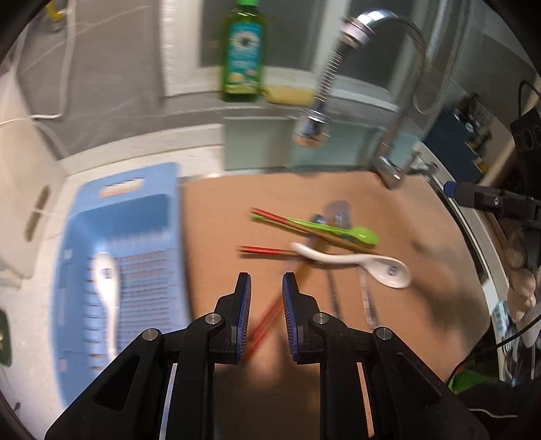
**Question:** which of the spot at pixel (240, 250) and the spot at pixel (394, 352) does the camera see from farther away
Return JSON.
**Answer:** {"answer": "spot at pixel (240, 250)"}

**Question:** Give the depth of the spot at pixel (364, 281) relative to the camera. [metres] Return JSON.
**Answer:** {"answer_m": 0.247}

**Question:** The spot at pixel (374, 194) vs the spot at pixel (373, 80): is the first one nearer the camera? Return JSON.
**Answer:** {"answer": true}

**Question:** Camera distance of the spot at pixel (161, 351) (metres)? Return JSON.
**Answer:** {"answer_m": 0.062}

